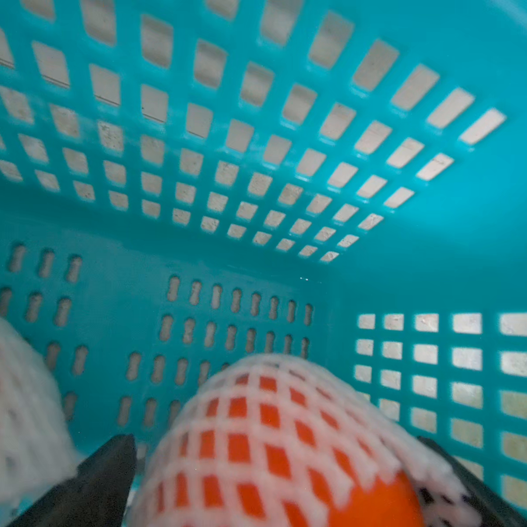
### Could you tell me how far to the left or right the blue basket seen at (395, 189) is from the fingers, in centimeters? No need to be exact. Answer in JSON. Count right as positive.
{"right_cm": 4}

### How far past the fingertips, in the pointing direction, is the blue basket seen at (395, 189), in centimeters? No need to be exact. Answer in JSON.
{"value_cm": 3}

